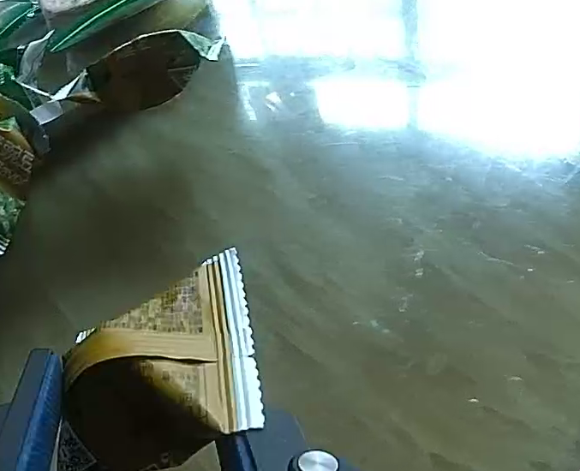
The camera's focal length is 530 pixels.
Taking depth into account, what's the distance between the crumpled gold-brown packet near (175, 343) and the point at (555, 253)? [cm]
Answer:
13.2 cm
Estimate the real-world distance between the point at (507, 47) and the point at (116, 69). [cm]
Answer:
17.4 cm
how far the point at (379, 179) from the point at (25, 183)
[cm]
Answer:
13.2 cm
